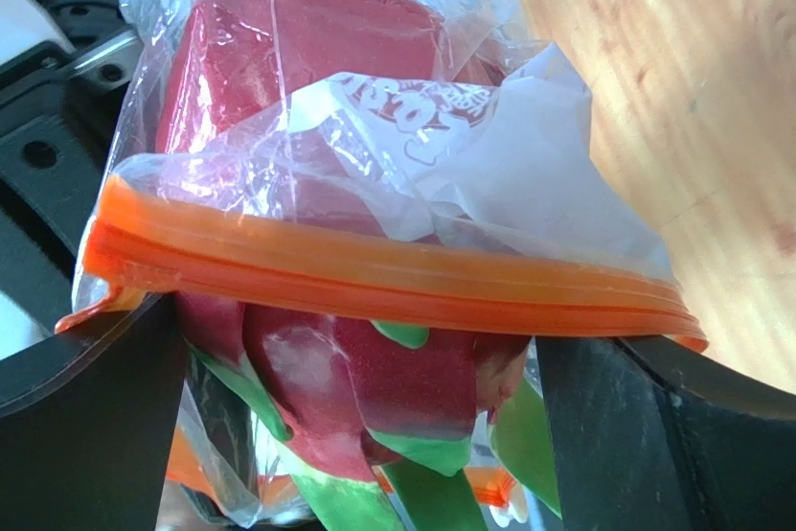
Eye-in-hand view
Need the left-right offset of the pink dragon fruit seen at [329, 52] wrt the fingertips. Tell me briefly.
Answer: Close to 0.005 meters to the left.
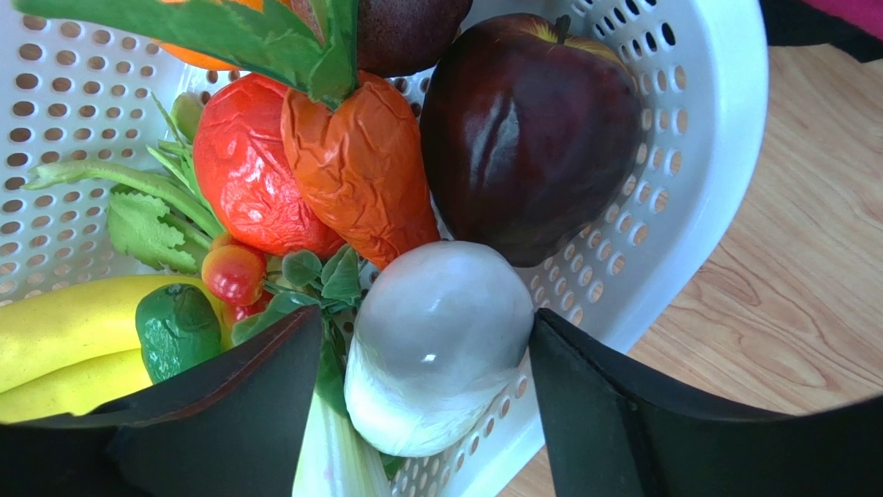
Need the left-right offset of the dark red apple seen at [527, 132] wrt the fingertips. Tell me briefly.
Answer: Close to 0.030 meters to the right.
